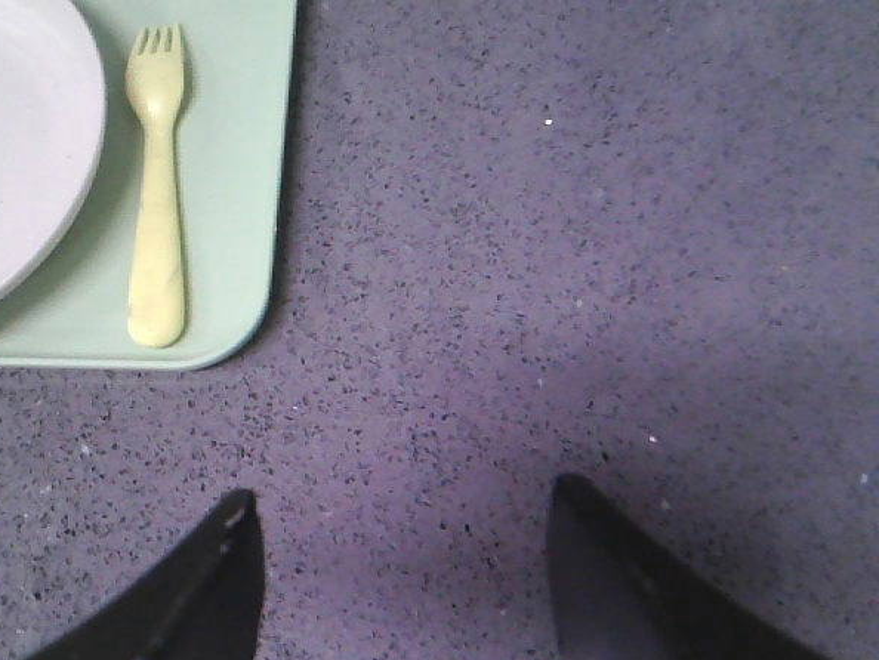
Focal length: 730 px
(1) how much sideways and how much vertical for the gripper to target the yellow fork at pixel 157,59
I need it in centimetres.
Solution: The alignment correction needed for the yellow fork at pixel 157,59 in the end effector's frame is 11.5 cm left and 7.2 cm up.
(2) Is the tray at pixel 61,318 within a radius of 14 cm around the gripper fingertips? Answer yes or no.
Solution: No
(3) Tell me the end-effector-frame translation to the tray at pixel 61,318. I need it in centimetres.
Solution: Measured from the fingertips in the gripper frame, the tray at pixel 61,318 lies 14.3 cm left, 2.7 cm down and 18.5 cm forward.
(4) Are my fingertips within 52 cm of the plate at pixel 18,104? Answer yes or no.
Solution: Yes
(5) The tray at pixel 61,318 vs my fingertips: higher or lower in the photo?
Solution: The tray at pixel 61,318 is higher in the photo.
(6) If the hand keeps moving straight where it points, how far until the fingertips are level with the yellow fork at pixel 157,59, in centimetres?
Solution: Measured along the approach axis, the fingertips are short of the yellow fork at pixel 157,59 by 25.7 cm.
